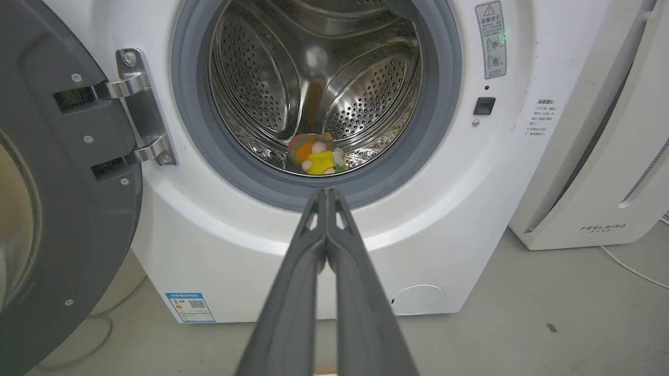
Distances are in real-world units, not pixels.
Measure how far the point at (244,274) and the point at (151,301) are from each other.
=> 35.2 centimetres.
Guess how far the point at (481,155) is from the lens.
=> 35.8 centimetres.
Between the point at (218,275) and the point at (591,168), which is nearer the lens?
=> The point at (218,275).
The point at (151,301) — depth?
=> 61.1 centimetres.
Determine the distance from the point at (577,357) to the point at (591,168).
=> 41.0 centimetres.
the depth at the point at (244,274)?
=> 44.9 centimetres.
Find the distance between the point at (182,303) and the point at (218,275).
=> 12.5 centimetres.
